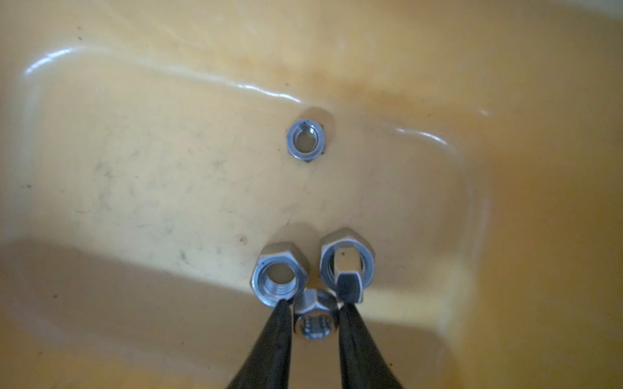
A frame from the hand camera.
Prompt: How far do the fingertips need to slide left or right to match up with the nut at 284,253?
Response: 0.013 m to the left

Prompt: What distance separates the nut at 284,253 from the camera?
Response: 0.095 m

